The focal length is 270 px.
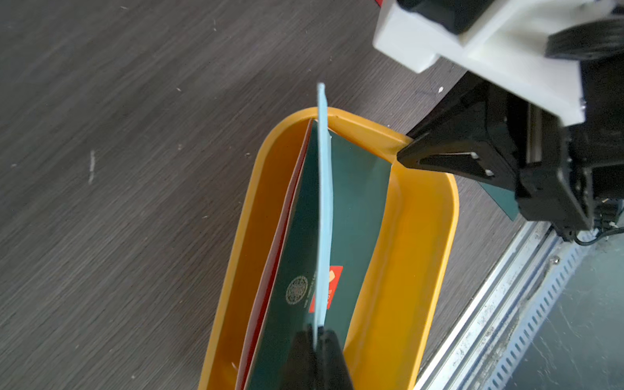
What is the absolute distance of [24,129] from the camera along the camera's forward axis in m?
0.179

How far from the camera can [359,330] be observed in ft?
0.837

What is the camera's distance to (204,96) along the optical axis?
0.711 ft

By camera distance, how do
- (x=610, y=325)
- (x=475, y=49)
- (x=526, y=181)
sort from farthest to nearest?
(x=610, y=325), (x=526, y=181), (x=475, y=49)

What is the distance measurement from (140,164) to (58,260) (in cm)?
8.5

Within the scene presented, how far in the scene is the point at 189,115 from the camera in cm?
21.4

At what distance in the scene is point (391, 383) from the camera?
0.708 feet

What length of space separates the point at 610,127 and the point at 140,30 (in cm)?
28.1

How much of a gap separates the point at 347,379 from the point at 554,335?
48.7cm

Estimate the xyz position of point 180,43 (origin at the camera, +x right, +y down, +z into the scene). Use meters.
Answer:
(-0.104, -0.111, 0.209)

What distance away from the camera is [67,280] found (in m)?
0.191

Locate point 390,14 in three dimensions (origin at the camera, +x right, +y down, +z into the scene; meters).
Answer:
(0.028, -0.061, 0.097)

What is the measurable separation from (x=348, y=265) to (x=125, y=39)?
234mm

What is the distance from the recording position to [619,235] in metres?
0.428

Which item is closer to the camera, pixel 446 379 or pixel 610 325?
pixel 446 379

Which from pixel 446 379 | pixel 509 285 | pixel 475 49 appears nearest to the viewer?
pixel 475 49

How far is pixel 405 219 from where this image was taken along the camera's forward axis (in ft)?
0.827

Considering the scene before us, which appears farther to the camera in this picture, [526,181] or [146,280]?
[146,280]

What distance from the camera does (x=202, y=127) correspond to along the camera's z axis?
0.714 feet

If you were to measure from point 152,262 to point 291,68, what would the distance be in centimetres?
19.3

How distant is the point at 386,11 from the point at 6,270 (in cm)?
27.5

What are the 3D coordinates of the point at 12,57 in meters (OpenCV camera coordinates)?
(-0.200, -0.085, 0.175)
